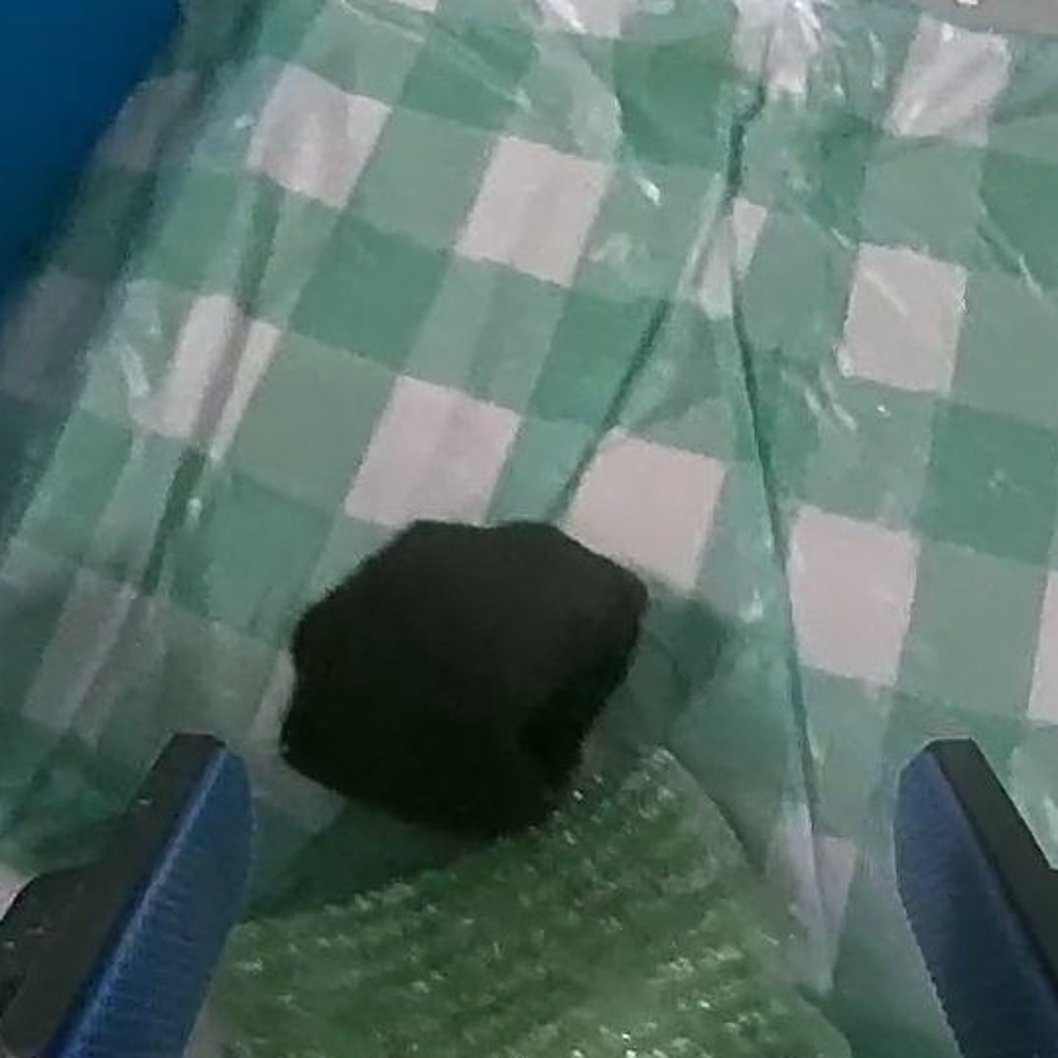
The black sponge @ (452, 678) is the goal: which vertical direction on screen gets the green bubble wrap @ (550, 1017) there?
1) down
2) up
2

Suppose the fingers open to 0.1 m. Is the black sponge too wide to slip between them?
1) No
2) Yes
1

